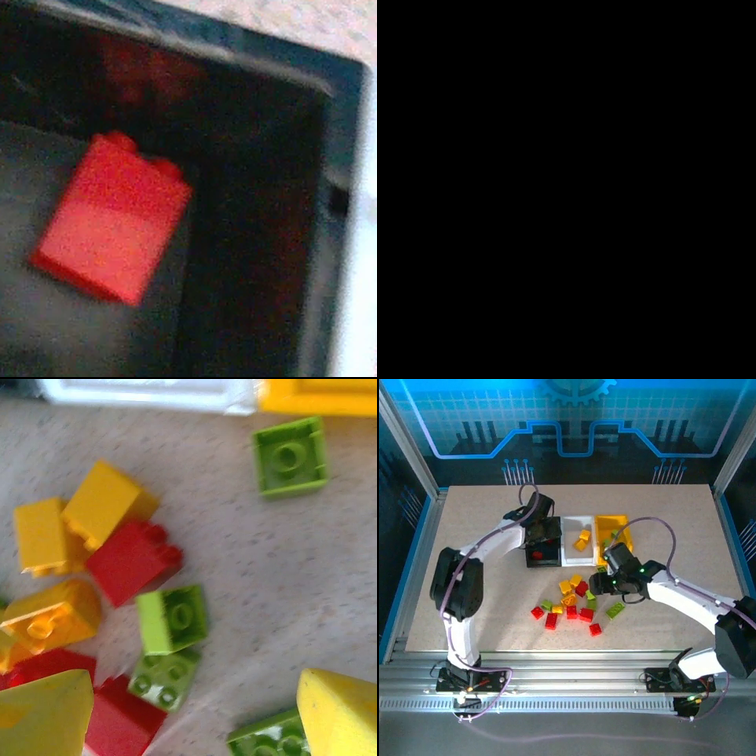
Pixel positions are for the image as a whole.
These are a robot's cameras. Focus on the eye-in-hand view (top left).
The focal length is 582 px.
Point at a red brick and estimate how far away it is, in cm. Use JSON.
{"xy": [112, 218], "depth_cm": 16.2}
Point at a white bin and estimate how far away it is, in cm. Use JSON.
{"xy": [364, 282], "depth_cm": 13.2}
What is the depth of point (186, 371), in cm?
18.3
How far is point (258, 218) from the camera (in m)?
0.157
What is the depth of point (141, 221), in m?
0.164
